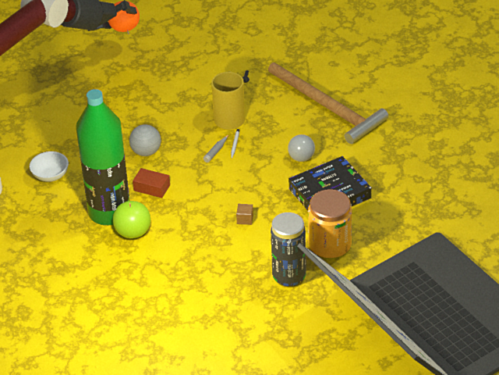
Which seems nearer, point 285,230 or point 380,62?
point 285,230

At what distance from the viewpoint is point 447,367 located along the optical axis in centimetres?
297.3

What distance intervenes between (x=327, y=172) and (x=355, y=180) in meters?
0.063

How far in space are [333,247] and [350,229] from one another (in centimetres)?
4.9

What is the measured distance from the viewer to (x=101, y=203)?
10.648ft

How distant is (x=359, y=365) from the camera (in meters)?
3.000

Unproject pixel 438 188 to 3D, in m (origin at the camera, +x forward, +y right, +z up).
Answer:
(3.334, 0.389, -0.002)

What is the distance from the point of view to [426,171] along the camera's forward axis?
3372 mm

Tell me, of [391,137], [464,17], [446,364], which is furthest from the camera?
[464,17]

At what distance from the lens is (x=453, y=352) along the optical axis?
2.997 metres

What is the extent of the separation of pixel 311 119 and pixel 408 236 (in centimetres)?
40.6

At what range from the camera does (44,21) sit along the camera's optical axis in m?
3.388

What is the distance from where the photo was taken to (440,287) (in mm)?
3116

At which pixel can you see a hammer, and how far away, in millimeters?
[332, 105], 3500 millimeters

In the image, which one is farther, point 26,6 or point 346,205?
point 26,6

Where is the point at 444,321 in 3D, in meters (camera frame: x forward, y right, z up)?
(3.053, 0.368, -0.252)

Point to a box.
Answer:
(151, 183)

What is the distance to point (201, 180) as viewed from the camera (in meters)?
3.374

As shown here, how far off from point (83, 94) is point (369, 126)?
64.3 centimetres
